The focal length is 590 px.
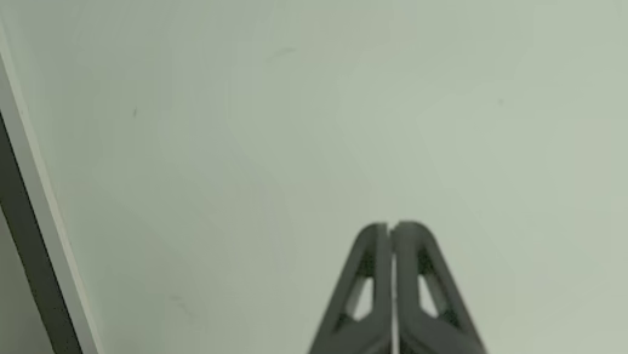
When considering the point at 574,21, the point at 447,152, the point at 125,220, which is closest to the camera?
the point at 574,21

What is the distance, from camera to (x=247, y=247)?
771 mm

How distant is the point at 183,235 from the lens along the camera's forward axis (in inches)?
30.48

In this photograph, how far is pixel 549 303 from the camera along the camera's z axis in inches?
29.65

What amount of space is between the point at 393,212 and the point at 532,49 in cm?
24.8

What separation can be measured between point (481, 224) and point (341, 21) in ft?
0.980

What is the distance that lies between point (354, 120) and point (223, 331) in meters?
0.377

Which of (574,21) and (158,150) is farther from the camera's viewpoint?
(158,150)

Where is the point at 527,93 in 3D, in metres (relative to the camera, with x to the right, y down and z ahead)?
(0.234, -0.091, 0.628)

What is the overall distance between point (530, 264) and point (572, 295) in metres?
0.078

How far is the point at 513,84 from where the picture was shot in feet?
2.050

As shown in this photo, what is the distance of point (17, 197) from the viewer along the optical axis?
769 mm

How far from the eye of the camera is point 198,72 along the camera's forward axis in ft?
2.187

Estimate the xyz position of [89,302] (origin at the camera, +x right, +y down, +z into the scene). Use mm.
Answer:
(-311, 176, 850)

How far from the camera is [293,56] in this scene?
64.4 cm

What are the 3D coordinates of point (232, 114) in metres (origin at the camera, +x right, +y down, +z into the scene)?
(-0.091, -0.071, 0.685)

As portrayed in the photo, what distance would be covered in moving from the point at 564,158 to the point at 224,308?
0.488m

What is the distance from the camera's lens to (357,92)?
0.653 m

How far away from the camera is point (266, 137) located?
693 millimetres

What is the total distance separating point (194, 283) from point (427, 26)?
0.455m

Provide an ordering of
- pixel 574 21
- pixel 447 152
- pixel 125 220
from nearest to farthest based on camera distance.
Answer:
pixel 574 21 → pixel 447 152 → pixel 125 220

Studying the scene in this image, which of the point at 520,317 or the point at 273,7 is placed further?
the point at 520,317
